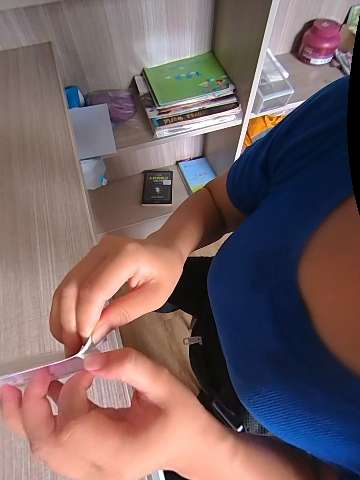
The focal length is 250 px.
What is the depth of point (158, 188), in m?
1.201
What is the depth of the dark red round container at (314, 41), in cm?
93.3
